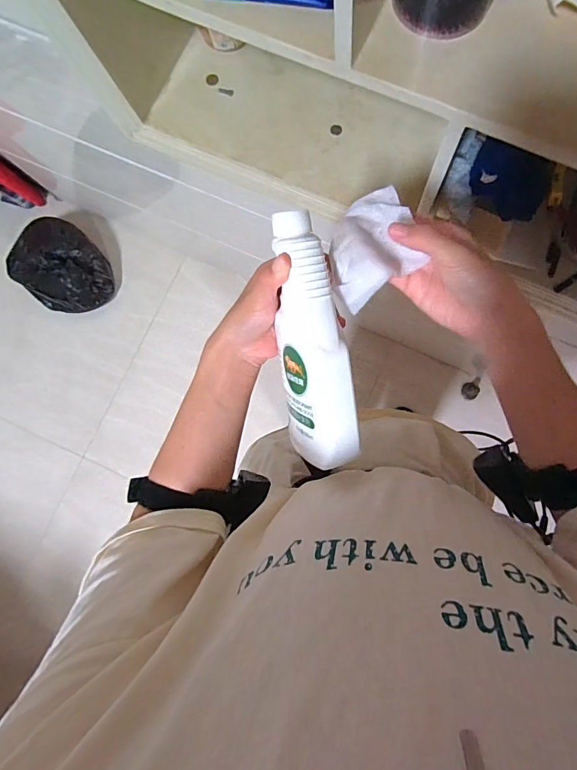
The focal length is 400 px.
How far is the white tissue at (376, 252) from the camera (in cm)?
32.6
